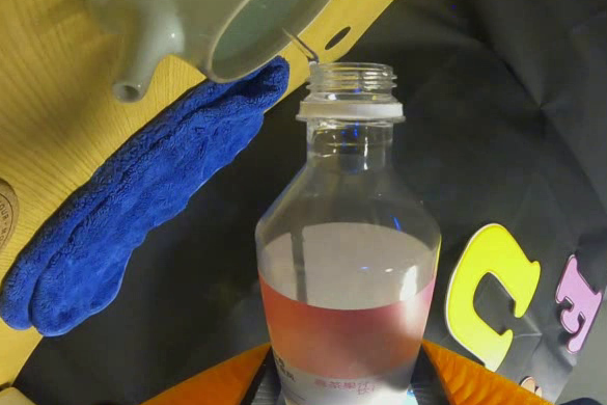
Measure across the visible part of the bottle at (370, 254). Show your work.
Physical size ≈ 5.2 cm
Edge pixels: (259, 263), (438, 250)
Apparent size = sqrt((438 - 259)^2 + (263 - 250)^2) = 179 px
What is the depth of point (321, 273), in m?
0.084
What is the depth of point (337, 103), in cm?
8.5
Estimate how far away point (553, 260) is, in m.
0.832
